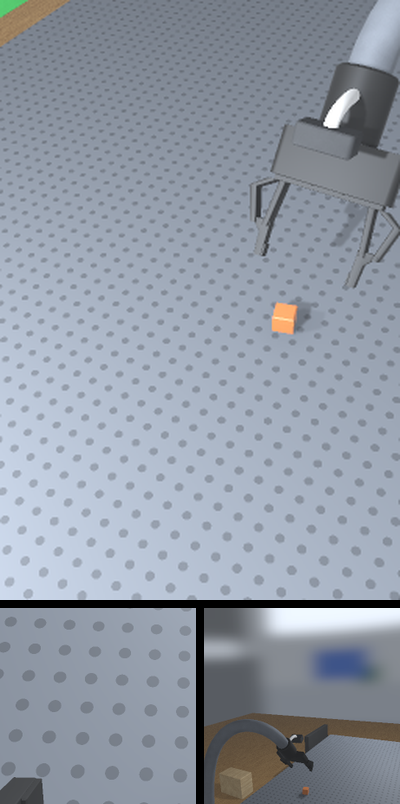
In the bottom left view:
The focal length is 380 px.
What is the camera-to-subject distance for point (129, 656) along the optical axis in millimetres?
300

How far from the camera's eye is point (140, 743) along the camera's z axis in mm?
273

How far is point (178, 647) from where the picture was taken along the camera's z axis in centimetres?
29.6

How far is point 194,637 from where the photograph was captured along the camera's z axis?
297mm
